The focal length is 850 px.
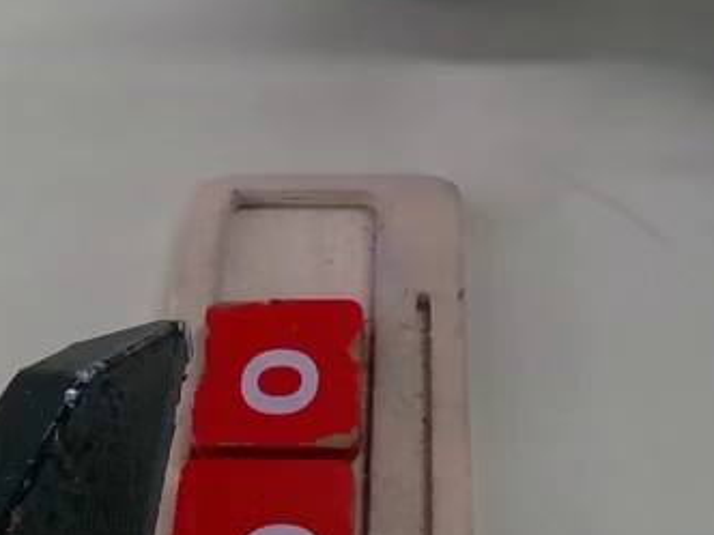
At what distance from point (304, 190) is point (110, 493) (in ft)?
0.40

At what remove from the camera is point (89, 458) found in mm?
75

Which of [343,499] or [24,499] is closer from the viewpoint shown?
[24,499]

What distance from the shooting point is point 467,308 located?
178 mm

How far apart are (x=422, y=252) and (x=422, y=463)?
4.8cm

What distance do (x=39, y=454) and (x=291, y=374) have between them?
92 millimetres

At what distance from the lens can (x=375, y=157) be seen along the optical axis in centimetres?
20.1

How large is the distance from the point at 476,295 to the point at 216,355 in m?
0.06

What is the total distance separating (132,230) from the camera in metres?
0.19

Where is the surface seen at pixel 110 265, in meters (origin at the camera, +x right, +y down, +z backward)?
(-0.053, 0.000, -0.186)

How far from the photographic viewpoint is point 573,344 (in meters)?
0.17

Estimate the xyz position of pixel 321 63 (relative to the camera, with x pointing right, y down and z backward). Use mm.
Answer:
(-9, -52, -218)

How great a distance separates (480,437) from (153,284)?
0.249 feet

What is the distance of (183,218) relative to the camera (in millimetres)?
192

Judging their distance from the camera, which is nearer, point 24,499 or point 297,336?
point 24,499

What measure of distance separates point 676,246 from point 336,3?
0.365ft

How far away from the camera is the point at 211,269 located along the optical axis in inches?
7.13

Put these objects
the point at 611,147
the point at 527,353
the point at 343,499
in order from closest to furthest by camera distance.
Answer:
1. the point at 343,499
2. the point at 527,353
3. the point at 611,147

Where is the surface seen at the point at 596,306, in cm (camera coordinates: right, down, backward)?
(5.1, 0.8, -17.7)

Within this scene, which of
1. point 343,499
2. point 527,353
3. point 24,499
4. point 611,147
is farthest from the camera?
point 611,147

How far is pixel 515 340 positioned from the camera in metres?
0.17

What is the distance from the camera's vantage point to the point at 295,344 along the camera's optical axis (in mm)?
162

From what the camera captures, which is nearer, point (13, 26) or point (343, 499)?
point (343, 499)
